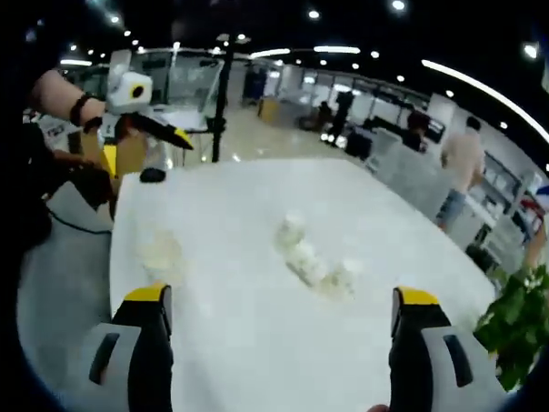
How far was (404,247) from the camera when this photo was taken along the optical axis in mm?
529

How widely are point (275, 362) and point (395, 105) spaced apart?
220.85 inches

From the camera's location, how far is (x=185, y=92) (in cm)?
439.3

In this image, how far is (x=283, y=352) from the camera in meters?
0.242

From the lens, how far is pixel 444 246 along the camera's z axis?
1.928 ft

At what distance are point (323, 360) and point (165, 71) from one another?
626.9 cm

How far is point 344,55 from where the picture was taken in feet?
12.635

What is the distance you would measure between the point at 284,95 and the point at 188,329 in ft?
18.938

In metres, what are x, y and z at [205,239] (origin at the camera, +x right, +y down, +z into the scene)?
(-0.154, 0.075, 0.409)

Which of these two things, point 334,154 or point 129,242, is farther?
point 334,154

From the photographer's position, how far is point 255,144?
356.3 cm

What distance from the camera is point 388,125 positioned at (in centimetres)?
381.0

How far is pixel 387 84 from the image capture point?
12.238 feet

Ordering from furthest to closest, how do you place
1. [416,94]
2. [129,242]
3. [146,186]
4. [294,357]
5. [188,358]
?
[416,94], [146,186], [129,242], [294,357], [188,358]

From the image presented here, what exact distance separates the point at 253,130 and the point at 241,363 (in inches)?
181.72

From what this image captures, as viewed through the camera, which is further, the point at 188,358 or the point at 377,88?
the point at 377,88

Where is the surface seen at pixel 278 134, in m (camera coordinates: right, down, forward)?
(0.094, -1.748, 4.478)

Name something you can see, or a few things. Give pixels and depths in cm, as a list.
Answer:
- worktop (252,346): 24.2 cm
- lone cup (161,251): 24.7 cm
